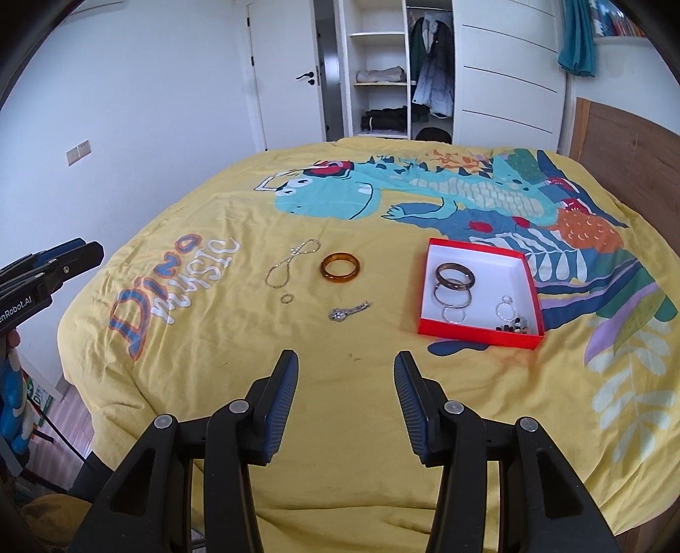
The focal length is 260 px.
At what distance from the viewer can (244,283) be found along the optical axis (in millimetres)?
500

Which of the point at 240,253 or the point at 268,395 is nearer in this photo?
the point at 268,395

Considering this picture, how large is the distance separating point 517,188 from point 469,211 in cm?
35.1

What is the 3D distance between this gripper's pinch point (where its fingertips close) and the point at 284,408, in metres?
0.051

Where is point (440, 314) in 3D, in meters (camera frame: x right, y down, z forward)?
(0.153, 0.038, 0.406)

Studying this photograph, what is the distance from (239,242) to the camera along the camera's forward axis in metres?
0.606

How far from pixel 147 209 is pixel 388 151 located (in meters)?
1.575

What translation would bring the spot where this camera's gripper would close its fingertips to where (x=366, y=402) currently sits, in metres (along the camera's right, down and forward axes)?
(0.025, 0.106, 0.183)

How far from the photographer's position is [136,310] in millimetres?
447

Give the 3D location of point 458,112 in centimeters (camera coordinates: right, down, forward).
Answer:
(67.9, -107.5, 120.9)

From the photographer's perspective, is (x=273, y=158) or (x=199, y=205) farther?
(x=273, y=158)

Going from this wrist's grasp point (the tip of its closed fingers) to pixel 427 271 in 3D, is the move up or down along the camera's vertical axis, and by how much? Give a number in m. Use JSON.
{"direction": "up", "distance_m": 0.072}

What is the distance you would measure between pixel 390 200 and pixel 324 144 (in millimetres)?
772

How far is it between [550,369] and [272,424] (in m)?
0.394

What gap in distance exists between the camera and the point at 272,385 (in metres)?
0.086

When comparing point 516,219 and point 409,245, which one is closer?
point 409,245

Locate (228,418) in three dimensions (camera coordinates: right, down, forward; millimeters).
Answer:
(-36, 39, 67)

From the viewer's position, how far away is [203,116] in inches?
61.41

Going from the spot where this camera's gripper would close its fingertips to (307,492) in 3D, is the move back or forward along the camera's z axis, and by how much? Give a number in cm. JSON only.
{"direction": "forward", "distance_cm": 10.2}

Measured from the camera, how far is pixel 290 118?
1865mm

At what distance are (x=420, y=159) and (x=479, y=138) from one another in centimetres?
73.6

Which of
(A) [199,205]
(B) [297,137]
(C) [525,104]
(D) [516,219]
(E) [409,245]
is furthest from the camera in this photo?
(B) [297,137]

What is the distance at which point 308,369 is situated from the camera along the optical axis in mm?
355

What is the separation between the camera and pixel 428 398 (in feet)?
0.268

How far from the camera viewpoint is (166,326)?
0.410 m

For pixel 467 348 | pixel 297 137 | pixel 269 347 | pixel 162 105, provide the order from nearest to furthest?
pixel 467 348, pixel 269 347, pixel 162 105, pixel 297 137

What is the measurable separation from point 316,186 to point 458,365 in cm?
69.3
